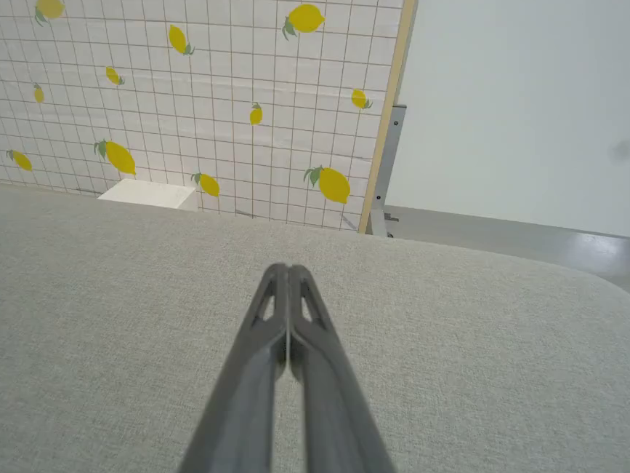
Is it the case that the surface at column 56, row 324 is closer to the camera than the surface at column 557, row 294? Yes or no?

yes

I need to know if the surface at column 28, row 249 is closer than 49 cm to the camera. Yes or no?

yes

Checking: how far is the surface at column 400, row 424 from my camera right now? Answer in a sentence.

It's about 23.8 cm away.

